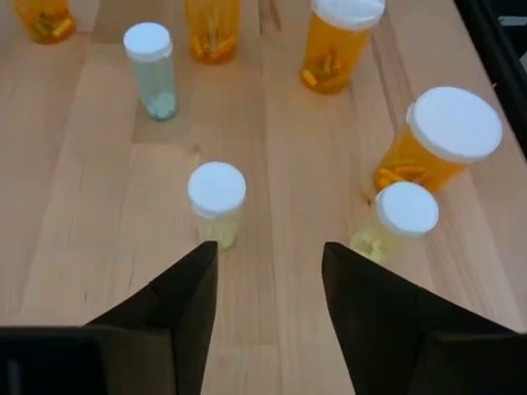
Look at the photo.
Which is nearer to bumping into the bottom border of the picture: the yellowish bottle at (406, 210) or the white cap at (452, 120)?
the yellowish bottle

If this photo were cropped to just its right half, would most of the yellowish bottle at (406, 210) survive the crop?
yes

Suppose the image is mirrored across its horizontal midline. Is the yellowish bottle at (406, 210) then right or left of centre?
right

